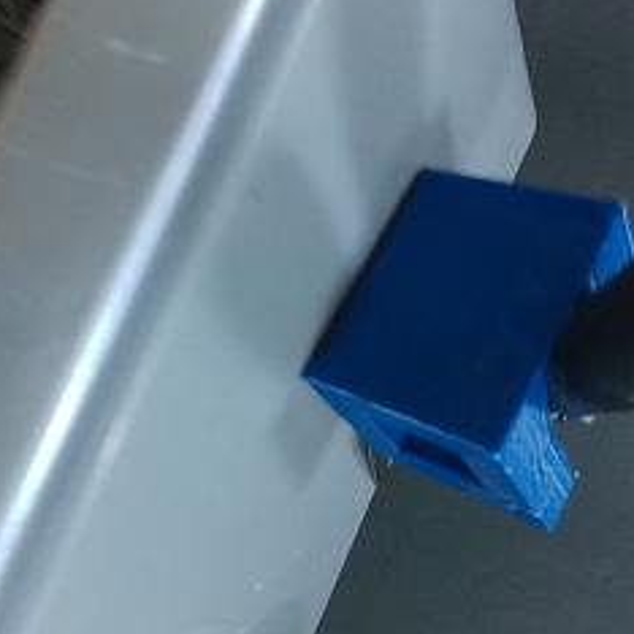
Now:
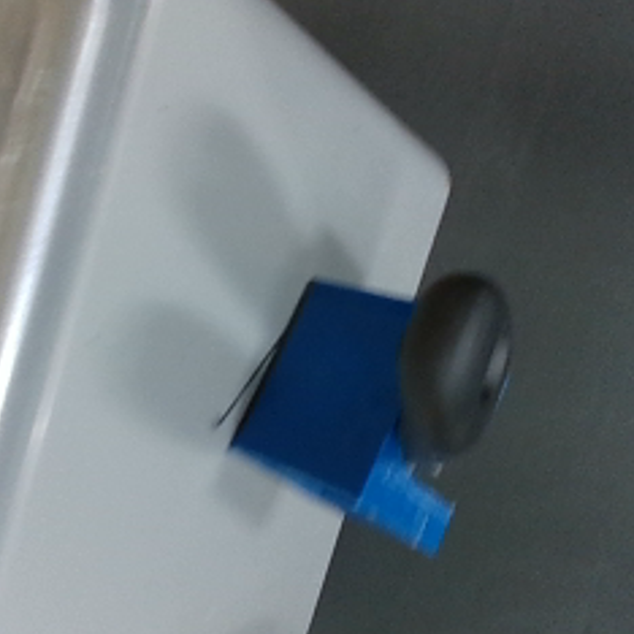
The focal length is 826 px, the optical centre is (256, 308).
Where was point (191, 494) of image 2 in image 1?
[253, 428]
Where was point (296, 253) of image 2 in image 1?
[413, 131]
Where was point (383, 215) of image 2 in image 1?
[487, 117]
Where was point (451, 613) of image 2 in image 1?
[438, 605]
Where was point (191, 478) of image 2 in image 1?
[258, 406]
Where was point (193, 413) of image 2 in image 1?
[279, 317]
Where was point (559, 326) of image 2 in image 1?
hidden
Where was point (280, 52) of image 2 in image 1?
out of view
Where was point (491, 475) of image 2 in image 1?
hidden
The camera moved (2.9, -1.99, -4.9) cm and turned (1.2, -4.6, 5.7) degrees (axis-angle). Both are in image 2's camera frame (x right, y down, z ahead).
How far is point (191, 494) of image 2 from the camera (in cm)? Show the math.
In image 1: (253, 428)
Lens distortion: small
With the camera's turn undone = (253, 428) rotated by (-1.2, 4.6, -5.7) degrees = (332, 443)
Shift in x = 332 − 191 = 141 px
Pixels from centre = 332 − 256 = 76 px
Depth = (focal length × move right − pixels from centre × move ahead) / shift = (826 × 2.9 − 76 × (-4.9)) / 141 = (2395.4 − (-372.4)) / 141 = 2767.8 / 141 = 19.6 cm
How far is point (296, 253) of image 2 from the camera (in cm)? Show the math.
In image 1: (413, 131)
Lens distortion: small
With the camera's turn undone = (413, 131) rotated by (-1.2, 4.6, -5.7) degrees = (464, 128)
Shift in x = 464 − 296 = 168 px
Pixels from centre = 464 − 256 = 208 px
Depth = (focal length × move right − pixels from centre × move ahead) / shift = (826 × 2.9 − 208 × (-4.9)) / 168 = (2395.4 − (-1019.2)) / 168 = 3414.6 / 168 = 20.3 cm
